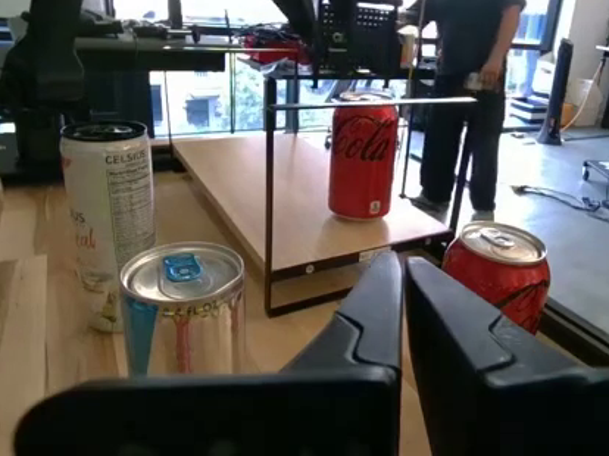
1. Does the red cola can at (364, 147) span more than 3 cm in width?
Yep
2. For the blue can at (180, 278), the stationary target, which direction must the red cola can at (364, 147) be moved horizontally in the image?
left
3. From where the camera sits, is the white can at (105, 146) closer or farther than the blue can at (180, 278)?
farther
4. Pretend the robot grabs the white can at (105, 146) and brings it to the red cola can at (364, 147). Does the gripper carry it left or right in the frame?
right
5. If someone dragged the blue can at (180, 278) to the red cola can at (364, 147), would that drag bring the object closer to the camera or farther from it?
farther
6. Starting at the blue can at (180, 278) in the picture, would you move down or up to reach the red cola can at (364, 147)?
up
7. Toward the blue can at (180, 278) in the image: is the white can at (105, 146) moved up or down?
down
